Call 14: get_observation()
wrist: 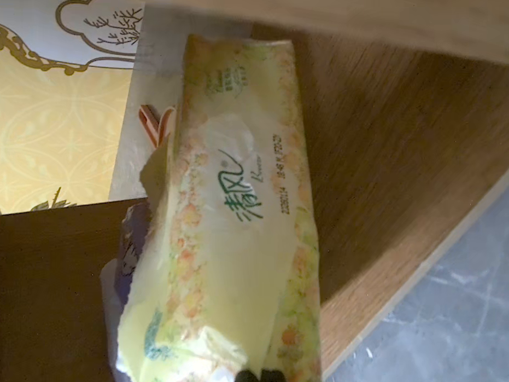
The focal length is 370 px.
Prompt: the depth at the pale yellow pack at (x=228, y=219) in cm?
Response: About 11.0 cm

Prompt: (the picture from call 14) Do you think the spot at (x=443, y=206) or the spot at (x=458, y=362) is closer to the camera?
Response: The spot at (x=443, y=206)

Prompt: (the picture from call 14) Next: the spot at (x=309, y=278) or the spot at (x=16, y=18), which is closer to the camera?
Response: The spot at (x=309, y=278)

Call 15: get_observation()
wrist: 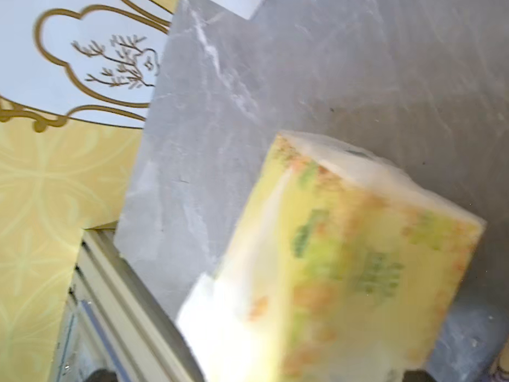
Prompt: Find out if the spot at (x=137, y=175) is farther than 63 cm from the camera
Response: No

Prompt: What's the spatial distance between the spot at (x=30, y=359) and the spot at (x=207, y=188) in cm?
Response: About 32.8 cm

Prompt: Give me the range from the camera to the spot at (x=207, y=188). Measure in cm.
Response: About 26.6 cm

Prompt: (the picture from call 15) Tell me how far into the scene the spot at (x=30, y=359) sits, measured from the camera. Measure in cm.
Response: About 42.5 cm

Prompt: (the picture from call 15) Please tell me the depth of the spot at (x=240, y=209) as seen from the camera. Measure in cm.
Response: About 24.1 cm

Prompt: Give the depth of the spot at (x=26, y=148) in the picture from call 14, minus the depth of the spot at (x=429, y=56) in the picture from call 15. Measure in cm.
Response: 40.1 cm

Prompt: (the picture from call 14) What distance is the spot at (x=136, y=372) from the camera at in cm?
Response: About 11.0 cm

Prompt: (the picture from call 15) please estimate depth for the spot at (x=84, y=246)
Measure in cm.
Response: About 40.7 cm

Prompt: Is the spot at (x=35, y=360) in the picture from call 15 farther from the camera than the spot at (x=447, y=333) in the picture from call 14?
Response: Yes

